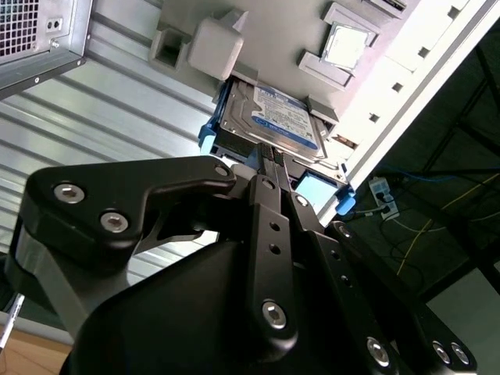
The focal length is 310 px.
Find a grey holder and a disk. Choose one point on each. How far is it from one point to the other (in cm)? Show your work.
Grey holder: at (205, 47), depth ≈ 18.6 cm
Disk: at (275, 119), depth ≈ 25.5 cm
Difference in the image plane ≈ 5.7 cm
Depth difference = 25.5 - 18.6 = 6.9 cm
Total distance = sqrt(difference in the image plane^2 + depth difference^2) = sqrt(5.7^2 + 6.9^2) = 8.9 cm
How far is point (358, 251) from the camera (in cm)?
11.1
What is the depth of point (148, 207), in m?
0.088
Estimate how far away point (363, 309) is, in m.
0.077
